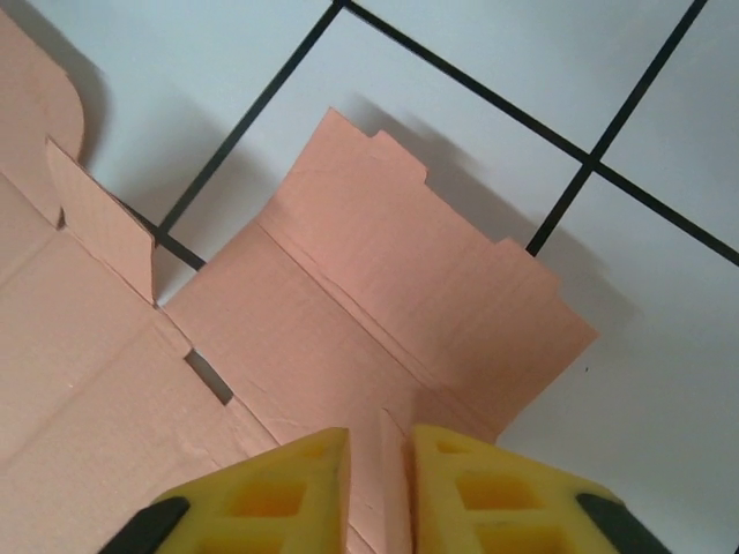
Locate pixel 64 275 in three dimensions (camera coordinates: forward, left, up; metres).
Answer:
(0.144, 0.097, 0.002)

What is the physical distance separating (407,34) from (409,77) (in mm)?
16

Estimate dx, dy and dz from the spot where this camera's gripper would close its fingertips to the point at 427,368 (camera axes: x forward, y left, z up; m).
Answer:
(0.039, -0.015, 0.009)

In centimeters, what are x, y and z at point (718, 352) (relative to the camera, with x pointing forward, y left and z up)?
(14.0, -10.8, -2.2)

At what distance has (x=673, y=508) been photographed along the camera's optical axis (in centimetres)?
13.5

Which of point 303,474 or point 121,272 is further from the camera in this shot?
point 121,272

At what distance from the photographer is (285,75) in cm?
15.1

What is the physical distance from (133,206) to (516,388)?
0.131 m

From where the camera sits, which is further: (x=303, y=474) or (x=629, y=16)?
(x=629, y=16)

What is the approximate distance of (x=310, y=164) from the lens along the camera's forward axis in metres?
0.140

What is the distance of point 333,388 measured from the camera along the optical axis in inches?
5.27

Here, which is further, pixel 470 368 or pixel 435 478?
pixel 470 368

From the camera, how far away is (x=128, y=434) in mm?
138

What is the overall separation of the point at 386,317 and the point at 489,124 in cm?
7.2

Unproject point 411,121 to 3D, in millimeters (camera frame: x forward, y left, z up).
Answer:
(149, -14, 52)

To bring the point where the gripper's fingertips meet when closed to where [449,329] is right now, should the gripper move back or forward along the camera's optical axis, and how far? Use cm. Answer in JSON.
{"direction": "forward", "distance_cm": 3.8}

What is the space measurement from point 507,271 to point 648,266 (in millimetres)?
52

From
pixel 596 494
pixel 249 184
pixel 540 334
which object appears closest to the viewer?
pixel 596 494

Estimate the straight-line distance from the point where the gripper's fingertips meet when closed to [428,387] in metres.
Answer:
0.042

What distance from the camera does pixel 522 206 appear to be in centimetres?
14.6

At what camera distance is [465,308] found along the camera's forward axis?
130 mm

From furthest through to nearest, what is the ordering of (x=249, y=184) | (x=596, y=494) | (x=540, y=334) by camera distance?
(x=249, y=184) → (x=540, y=334) → (x=596, y=494)

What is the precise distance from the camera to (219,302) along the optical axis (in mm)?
141

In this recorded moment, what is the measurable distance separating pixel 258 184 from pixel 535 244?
0.091 meters

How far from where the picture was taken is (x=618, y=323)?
14.1 centimetres

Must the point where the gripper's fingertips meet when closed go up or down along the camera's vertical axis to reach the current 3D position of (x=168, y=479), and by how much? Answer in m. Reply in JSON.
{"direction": "down", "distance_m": 0.025}

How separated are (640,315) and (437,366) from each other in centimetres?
6.7
